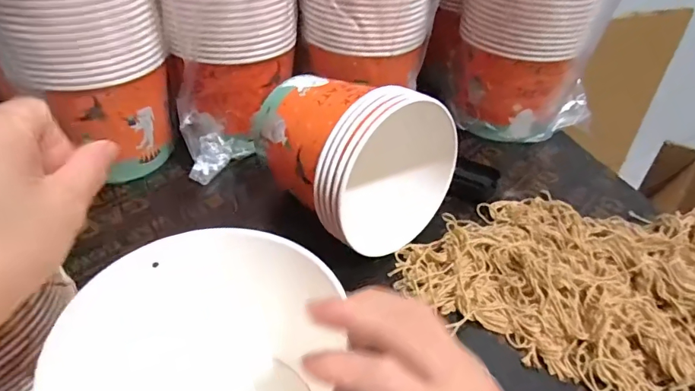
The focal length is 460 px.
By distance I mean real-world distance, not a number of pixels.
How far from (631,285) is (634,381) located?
0.340ft

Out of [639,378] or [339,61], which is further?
[339,61]

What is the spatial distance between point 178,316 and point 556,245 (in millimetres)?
389

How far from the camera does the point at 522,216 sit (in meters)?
0.537

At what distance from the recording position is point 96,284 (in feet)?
0.911

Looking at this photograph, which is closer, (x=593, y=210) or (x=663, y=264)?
(x=663, y=264)

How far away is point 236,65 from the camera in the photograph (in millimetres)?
555

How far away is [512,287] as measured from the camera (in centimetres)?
44.5

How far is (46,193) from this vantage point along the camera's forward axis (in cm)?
21.2

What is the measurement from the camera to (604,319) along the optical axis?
40.6cm

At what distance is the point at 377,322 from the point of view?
23.3 centimetres

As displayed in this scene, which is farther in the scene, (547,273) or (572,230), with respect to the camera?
(572,230)

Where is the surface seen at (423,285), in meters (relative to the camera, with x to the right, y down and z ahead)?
(0.074, 0.087, 0.449)

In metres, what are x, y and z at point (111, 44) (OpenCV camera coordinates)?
(-0.244, -0.156, 0.479)

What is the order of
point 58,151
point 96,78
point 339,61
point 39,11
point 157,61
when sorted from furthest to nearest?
1. point 339,61
2. point 157,61
3. point 96,78
4. point 39,11
5. point 58,151

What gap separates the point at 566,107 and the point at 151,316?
0.662 meters

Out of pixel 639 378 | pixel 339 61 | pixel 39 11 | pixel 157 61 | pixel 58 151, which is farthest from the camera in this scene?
pixel 339 61

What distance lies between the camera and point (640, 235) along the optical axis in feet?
1.669

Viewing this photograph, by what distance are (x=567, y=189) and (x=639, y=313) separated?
0.721 feet

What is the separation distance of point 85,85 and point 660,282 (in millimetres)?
603

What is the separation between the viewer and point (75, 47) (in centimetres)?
46.0

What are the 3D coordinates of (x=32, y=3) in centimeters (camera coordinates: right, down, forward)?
(-28.7, -17.5, 42.3)

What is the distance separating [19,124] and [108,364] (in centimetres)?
13.1
